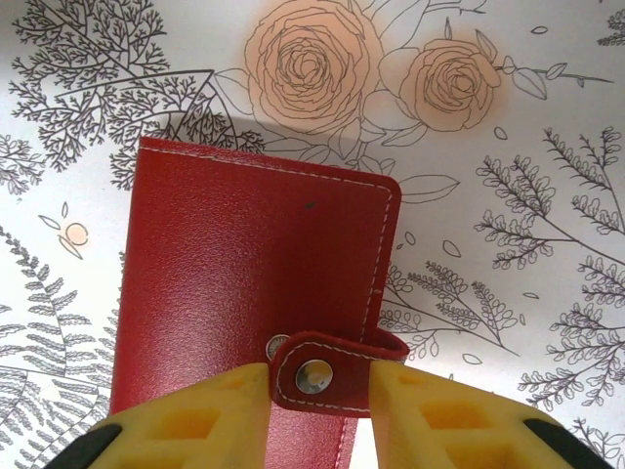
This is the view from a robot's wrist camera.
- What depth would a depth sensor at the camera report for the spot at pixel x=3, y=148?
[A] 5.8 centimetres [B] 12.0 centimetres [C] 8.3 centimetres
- B
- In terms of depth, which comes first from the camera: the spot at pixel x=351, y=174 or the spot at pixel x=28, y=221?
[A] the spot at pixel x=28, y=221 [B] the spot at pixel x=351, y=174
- B
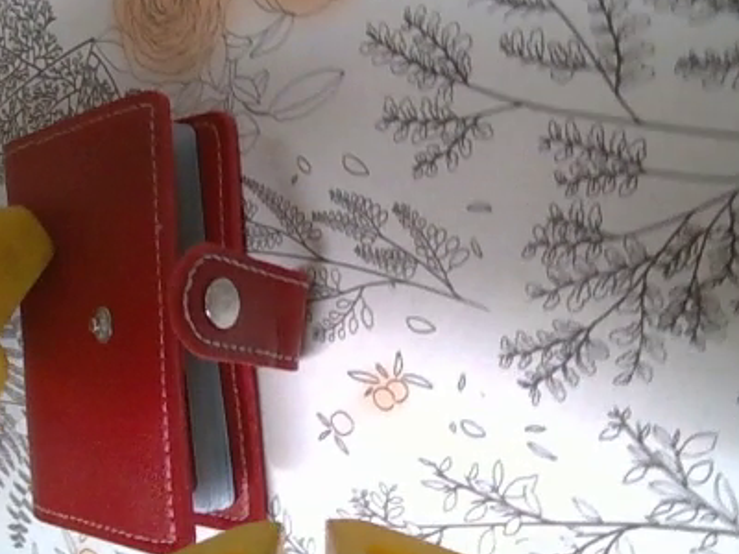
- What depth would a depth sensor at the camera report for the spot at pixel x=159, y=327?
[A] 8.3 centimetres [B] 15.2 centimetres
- B
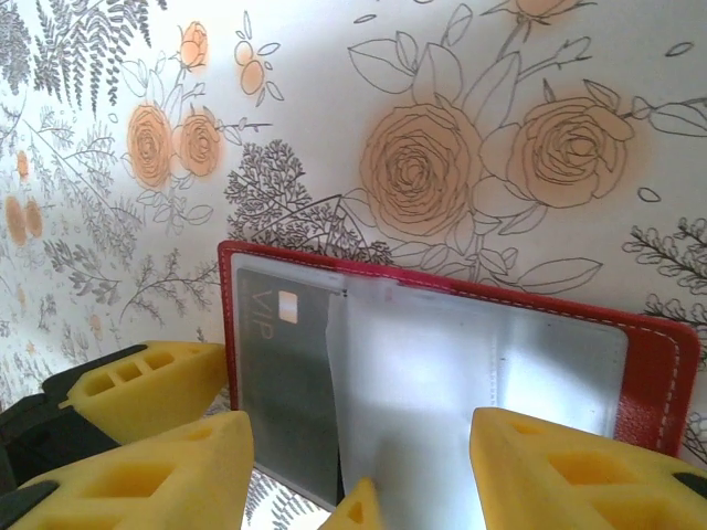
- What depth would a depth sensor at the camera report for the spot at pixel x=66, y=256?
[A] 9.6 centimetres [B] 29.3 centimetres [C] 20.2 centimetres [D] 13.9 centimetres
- B
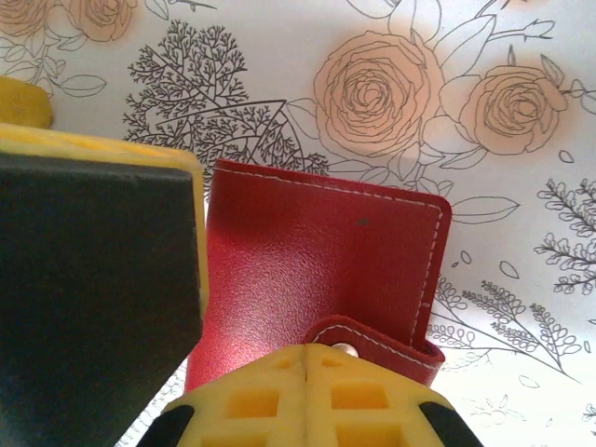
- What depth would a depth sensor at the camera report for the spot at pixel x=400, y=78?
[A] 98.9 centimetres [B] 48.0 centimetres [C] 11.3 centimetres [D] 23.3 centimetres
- C
